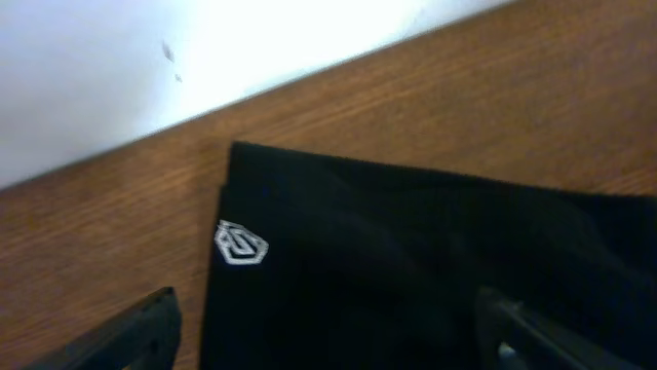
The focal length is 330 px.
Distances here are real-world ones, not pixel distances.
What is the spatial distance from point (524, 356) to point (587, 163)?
87mm

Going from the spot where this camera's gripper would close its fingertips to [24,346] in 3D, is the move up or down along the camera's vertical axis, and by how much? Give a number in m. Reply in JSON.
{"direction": "down", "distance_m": 0.023}

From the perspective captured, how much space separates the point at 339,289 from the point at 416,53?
0.337ft

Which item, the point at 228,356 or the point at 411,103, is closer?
the point at 228,356

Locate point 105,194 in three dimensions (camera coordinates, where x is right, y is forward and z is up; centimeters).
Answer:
(-8.9, 13.2, -0.4)

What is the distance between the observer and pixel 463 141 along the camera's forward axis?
0.13 metres

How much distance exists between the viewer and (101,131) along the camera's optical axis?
0.13m

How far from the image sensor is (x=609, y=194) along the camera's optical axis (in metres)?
0.12

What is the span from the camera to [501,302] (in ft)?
0.27

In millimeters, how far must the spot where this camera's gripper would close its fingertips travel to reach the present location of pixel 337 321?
17

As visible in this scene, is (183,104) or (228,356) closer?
(228,356)

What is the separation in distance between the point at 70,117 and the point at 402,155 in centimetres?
12.1

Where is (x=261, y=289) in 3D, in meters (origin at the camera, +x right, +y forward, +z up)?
(-0.023, 0.113, -0.035)

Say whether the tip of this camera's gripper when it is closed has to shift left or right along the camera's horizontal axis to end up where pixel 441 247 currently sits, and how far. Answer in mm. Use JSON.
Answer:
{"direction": "right", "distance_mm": 39}

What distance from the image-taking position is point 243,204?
12.3 cm

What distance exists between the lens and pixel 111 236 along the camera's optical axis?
126 mm

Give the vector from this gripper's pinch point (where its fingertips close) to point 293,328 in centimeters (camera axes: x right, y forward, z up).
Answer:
(-1.1, 1.3, -1.3)

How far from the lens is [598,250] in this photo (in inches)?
4.28

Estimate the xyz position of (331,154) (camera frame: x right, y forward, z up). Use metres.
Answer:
(0.001, 0.131, 0.012)

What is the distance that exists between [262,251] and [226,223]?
0.02m

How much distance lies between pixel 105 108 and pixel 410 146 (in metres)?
0.11

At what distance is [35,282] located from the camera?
122mm

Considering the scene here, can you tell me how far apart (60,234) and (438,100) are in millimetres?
158

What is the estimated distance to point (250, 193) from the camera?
124mm
